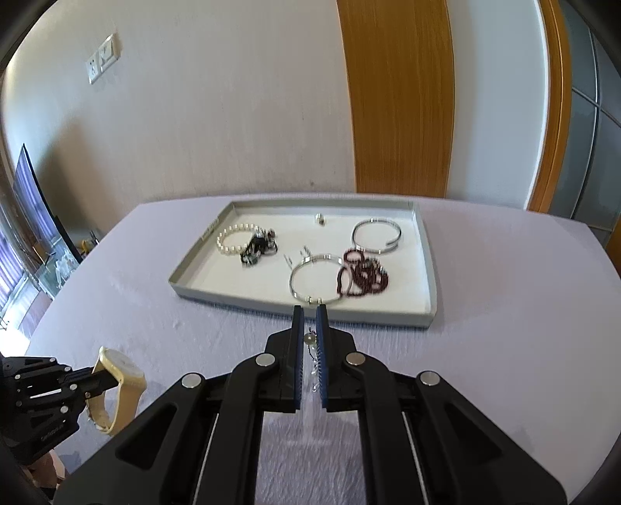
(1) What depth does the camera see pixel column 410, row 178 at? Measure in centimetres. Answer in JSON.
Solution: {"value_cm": 36.3}
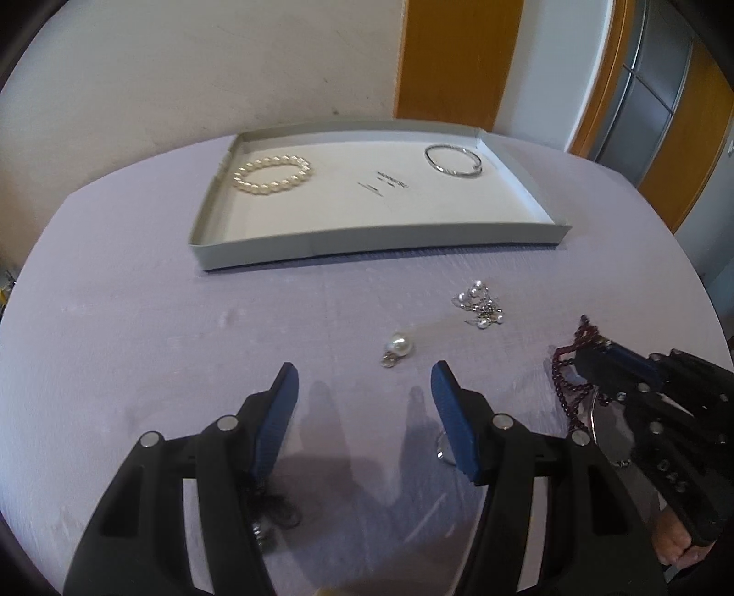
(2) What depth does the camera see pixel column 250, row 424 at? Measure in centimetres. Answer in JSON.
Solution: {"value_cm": 7.3}
